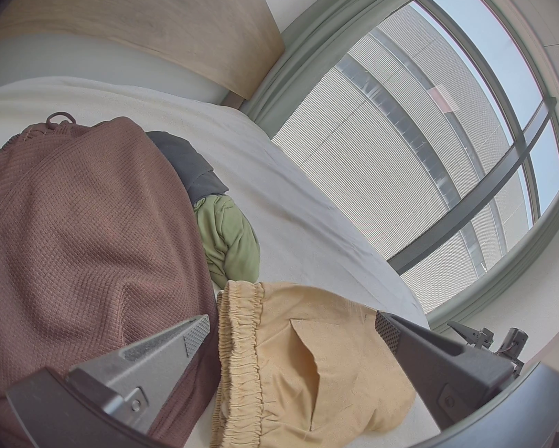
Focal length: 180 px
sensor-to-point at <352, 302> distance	31.0 cm.
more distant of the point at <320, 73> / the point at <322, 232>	The point at <320, 73>.
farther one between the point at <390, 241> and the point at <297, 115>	The point at <390, 241>.
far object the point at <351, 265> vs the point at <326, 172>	The point at <326, 172>.
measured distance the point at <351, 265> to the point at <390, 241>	99.6 cm.
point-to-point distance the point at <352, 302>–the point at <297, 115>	109.9 cm.
